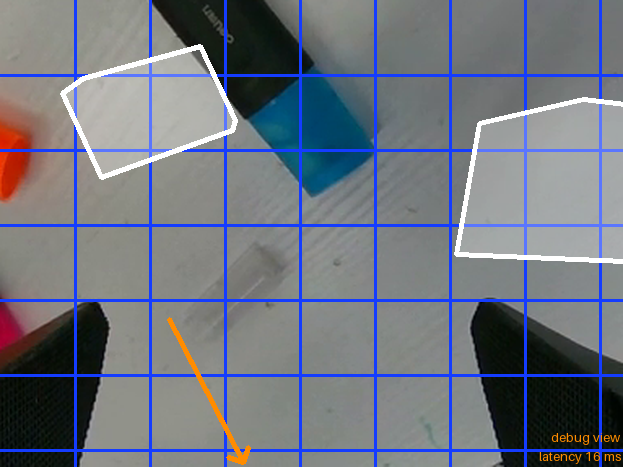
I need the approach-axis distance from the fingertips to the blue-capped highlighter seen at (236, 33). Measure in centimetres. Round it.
Around 8 centimetres
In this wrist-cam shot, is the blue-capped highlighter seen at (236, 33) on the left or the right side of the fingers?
Left
